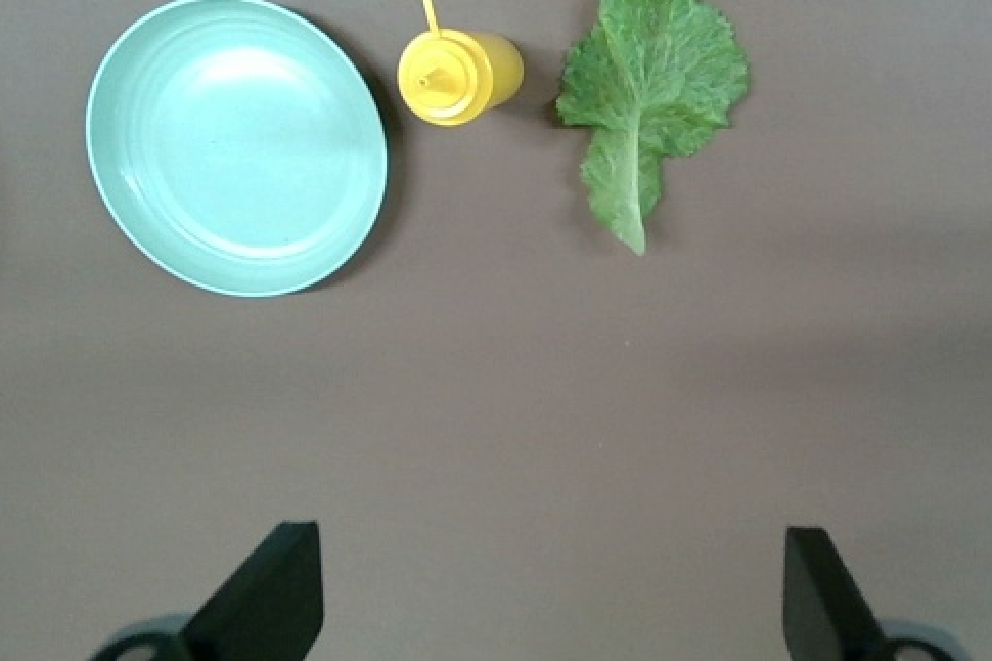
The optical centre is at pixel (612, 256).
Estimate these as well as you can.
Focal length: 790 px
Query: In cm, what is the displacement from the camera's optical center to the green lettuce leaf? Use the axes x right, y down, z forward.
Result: (2.8, -11.5, 51.1)
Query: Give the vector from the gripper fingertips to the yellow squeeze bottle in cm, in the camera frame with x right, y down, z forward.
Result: (-6.5, -14.8, 21.9)
